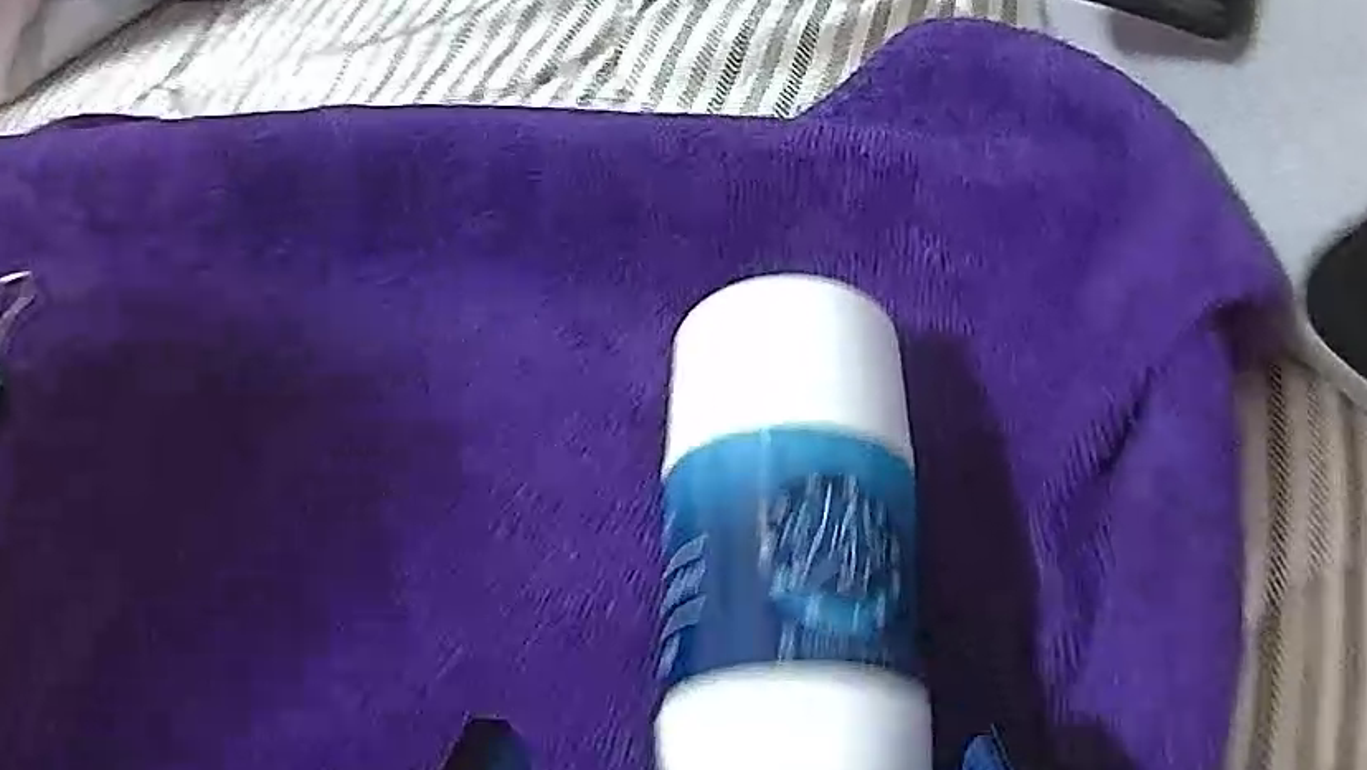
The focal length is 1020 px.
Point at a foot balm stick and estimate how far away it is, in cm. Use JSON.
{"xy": [794, 708], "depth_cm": 11.5}
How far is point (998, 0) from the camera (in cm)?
23.8
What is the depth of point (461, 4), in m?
0.260
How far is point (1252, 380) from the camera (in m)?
0.175
